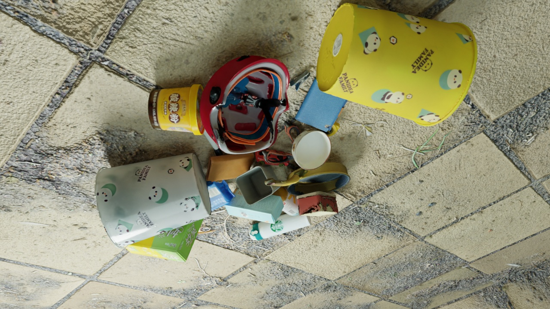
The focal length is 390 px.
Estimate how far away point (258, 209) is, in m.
1.21
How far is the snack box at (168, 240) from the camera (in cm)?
120.6
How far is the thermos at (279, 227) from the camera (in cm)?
142.7
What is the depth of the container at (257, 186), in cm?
115.9
